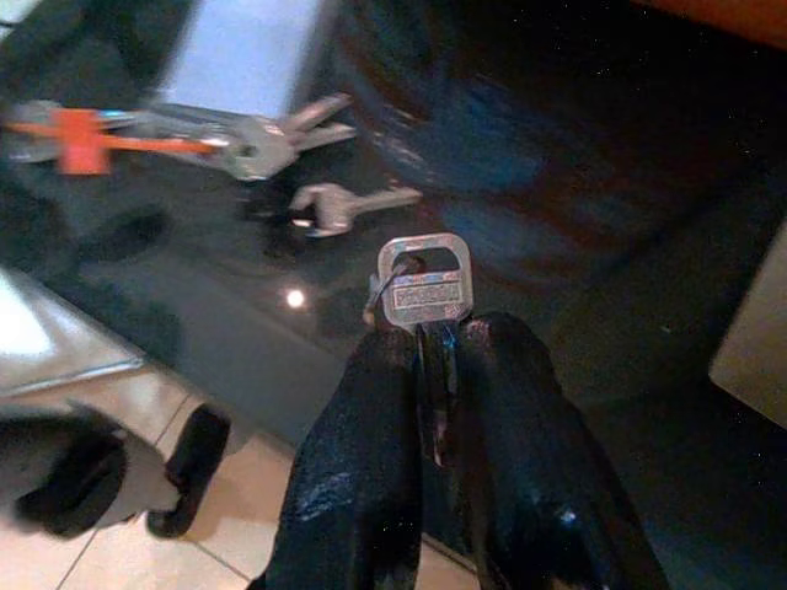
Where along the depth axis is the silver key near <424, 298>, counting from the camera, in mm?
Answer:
About 99mm
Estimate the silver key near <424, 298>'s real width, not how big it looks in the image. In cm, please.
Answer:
About 1.7cm
